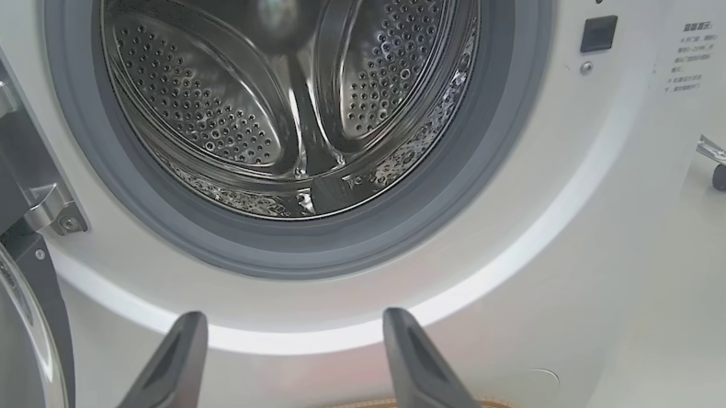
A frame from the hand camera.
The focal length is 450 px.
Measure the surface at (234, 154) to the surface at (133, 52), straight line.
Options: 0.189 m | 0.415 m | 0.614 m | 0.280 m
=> 0.189 m
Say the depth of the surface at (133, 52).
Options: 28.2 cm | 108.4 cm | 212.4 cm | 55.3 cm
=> 55.3 cm
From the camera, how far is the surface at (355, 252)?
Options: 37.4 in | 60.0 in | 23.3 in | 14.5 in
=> 14.5 in
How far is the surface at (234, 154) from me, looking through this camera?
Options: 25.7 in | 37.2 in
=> 25.7 in
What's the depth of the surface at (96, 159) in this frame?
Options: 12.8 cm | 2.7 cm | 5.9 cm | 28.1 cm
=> 28.1 cm
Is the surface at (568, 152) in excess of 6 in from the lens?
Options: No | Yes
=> Yes
